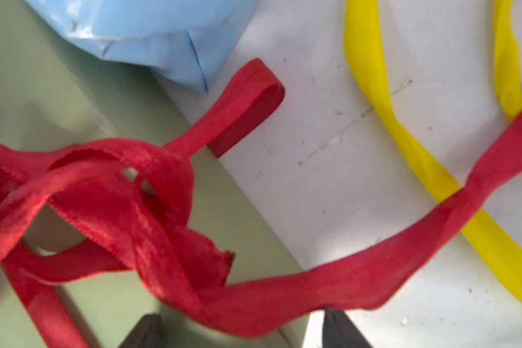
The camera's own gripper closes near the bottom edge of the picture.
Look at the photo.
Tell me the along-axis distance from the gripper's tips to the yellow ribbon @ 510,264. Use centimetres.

2.1 centimeters

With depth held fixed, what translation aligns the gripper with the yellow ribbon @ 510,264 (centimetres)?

9.8 centimeters right, 0.5 centimeters up

